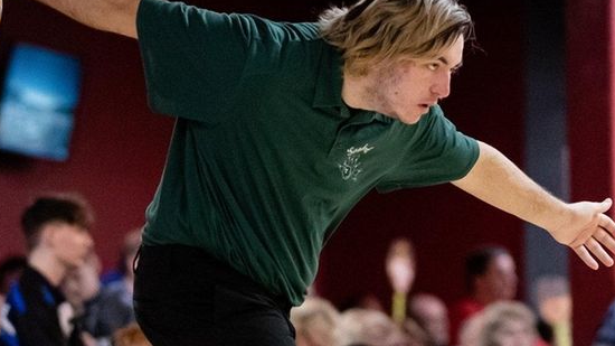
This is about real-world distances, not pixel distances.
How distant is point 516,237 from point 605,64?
7.02 metres

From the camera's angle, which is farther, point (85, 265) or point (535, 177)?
point (535, 177)

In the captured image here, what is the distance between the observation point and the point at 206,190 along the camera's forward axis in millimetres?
5375

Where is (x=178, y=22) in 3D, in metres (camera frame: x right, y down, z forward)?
(-0.23, -0.27, 5.34)

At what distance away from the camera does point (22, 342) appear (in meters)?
9.91

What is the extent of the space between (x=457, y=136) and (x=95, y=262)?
973 cm

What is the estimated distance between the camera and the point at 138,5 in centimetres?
535

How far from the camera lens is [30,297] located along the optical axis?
33.0ft

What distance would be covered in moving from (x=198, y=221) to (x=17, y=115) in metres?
12.3

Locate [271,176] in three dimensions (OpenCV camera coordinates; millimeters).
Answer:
(-66, 6, 5399)

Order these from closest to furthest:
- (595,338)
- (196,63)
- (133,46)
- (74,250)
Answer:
(196,63) → (74,250) → (595,338) → (133,46)

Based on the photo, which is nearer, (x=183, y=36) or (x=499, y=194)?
(x=183, y=36)

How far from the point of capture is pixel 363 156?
5.64 m

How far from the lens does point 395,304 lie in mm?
19114

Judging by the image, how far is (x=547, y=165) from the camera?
19.7 meters

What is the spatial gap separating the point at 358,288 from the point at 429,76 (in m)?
15.8

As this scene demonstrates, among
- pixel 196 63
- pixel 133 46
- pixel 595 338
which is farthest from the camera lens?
pixel 133 46

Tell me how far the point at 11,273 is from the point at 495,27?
5389mm

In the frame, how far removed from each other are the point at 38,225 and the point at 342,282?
11.1 metres

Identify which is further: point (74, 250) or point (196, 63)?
point (74, 250)

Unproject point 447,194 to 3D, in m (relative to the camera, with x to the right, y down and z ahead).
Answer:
(0.96, 0.15, 20.45)

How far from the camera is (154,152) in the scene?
19.4m

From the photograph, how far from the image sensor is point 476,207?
20.2 metres
